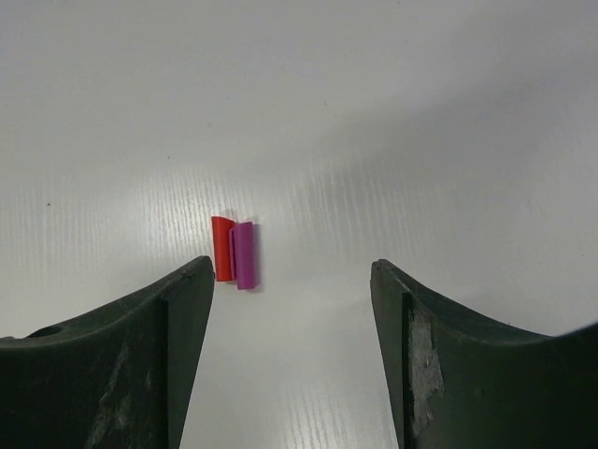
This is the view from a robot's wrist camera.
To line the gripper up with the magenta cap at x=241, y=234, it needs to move 3.8 cm left.
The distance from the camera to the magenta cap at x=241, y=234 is 23.0 cm.
